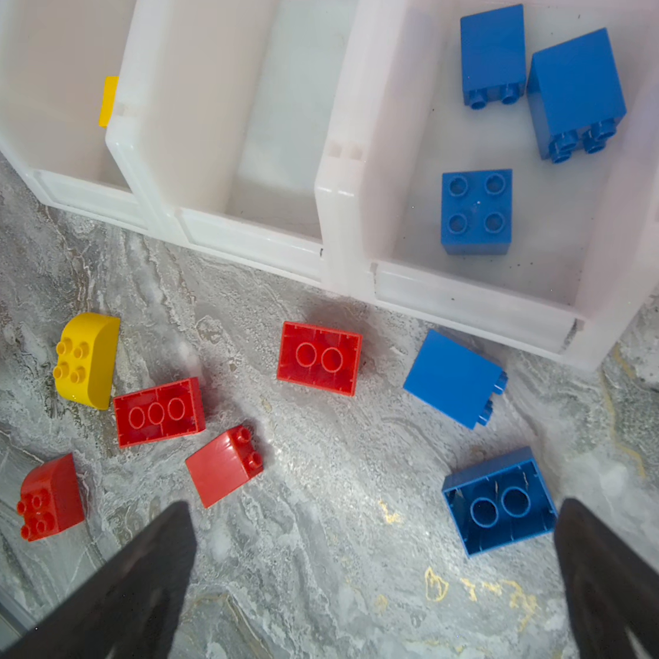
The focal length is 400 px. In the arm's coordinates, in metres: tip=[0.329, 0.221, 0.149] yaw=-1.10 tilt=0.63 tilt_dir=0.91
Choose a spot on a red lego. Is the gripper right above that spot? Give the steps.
Red lego: pixel (318, 362)
Going straight down, the gripper lands at: (438, 415)
Error right in the image ≈ -0.065 m
Error up in the image ≈ 0.029 m
Image right, in the arm's axes = (cos(yaw), sin(yaw)) = (cos(-1.10), sin(-1.10)) = (0.454, -0.891)
Image up, in the arm's axes = (-sin(yaw), cos(yaw)) = (0.891, 0.454)
Move = error right × image right + error up × image up = -0.065 × (0.454, -0.891) + 0.029 × (0.891, 0.454) = (-0.004, 0.071) m
New position = tip + move = (0.329, 0.221) + (-0.004, 0.071) = (0.325, 0.292) m
Distance to move = √((-0.004)² + 0.071²) = 0.071 m
Lined up (within 0.02 m)? 0.071 ≥ 0.02, so no
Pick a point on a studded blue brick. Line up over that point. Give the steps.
Studded blue brick: pixel (495, 29)
Going straight down, the gripper lands at: (438, 415)
Error right in the image ≈ 0.037 m
Error up in the image ≈ 0.189 m
Image right, in the arm's axes = (cos(yaw), sin(yaw)) = (cos(-1.10), sin(-1.10)) = (0.454, -0.891)
Image up, in the arm's axes = (-sin(yaw), cos(yaw)) = (0.891, 0.454)
Move = error right × image right + error up × image up = 0.037 × (0.454, -0.891) + 0.189 × (0.891, 0.454) = (0.185, 0.053) m
New position = tip + move = (0.329, 0.221) + (0.185, 0.053) = (0.514, 0.274) m
Distance to move = √(0.185² + 0.053²) = 0.192 m
Lined up to begin with (within 0.02 m)? 0.192 ≥ 0.02, so no
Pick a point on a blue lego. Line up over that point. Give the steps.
Blue lego: pixel (577, 107)
Going straight down, the gripper lands at: (438, 415)
Error right in the image ≈ 0.071 m
Error up in the image ≈ 0.137 m
Image right, in the arm's axes = (cos(yaw), sin(yaw)) = (cos(-1.10), sin(-1.10)) = (0.454, -0.891)
Image up, in the arm's axes = (-sin(yaw), cos(yaw)) = (0.891, 0.454)
Move = error right × image right + error up × image up = 0.071 × (0.454, -0.891) + 0.137 × (0.891, 0.454) = (0.154, -0.001) m
New position = tip + move = (0.329, 0.221) + (0.154, -0.001) = (0.483, 0.220) m
Distance to move = √(0.154² + (-0.001)²) = 0.154 m
Lined up to begin with (within 0.02 m)? 0.154 ≥ 0.02, so no
